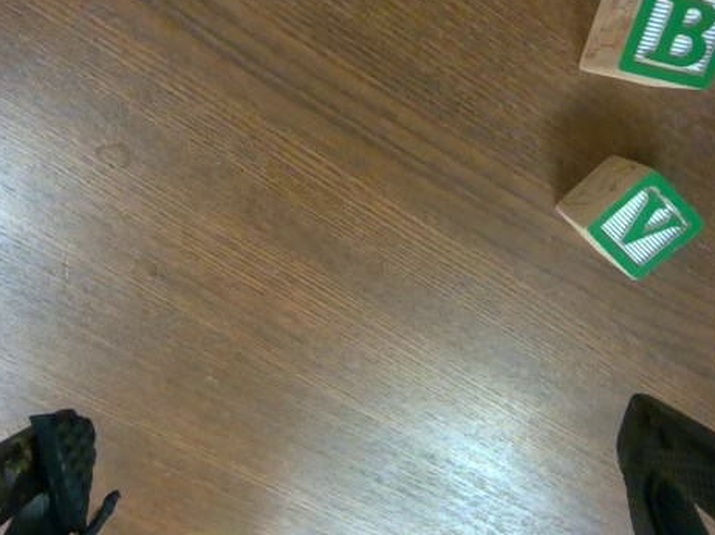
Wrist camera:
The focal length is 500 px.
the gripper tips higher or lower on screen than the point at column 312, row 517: higher
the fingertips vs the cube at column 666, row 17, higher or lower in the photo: lower
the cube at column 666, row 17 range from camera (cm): 15
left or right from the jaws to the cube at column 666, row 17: right
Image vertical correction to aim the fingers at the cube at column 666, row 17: up
